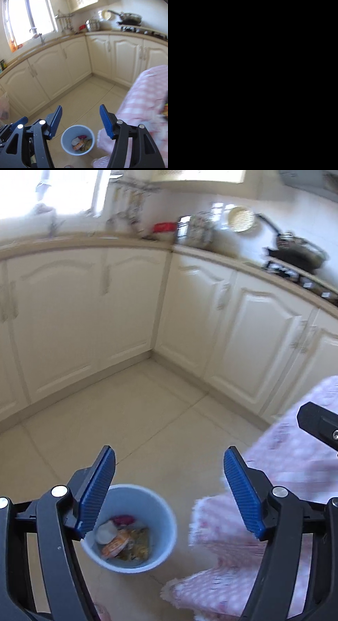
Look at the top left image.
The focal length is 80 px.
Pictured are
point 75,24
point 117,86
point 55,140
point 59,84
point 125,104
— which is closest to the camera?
point 125,104

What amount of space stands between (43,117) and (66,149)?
26.61 inches

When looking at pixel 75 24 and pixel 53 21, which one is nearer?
pixel 53 21

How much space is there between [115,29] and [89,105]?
136.0cm

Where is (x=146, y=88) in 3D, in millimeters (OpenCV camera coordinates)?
(149, 9, 145)

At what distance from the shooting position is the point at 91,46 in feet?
3.596

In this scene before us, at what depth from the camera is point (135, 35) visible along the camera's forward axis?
547 millimetres

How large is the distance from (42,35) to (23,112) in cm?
130.2

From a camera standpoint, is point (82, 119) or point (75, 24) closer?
point (82, 119)

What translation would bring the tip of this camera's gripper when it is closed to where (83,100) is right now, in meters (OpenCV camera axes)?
(0.002, 0.181, 0.948)

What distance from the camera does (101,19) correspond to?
1135mm

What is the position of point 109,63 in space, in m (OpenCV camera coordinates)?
(0.350, -0.283, 1.040)

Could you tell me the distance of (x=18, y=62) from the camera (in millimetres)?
583

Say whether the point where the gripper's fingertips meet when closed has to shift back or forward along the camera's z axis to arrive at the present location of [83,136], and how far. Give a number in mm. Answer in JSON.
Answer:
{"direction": "forward", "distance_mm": 508}

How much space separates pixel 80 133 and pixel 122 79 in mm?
853

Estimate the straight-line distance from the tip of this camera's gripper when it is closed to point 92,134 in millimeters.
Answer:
457

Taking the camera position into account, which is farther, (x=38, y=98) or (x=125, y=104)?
(x=38, y=98)

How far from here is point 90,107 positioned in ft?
3.134

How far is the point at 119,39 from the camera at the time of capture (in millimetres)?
711

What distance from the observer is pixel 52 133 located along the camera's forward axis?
68mm

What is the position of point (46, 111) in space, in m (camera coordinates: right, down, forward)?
(-0.538, 0.394, 1.004)

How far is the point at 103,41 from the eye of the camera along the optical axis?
88.1 centimetres

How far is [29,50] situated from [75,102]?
115.4 centimetres

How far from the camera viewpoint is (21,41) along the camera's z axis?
3.099ft

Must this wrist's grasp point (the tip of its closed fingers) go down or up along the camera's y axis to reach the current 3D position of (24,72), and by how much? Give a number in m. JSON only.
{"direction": "up", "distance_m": 0.171}

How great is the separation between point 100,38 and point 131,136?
3.478 ft

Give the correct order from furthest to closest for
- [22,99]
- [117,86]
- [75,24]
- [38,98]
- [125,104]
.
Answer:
[75,24] → [117,86] → [38,98] → [22,99] → [125,104]
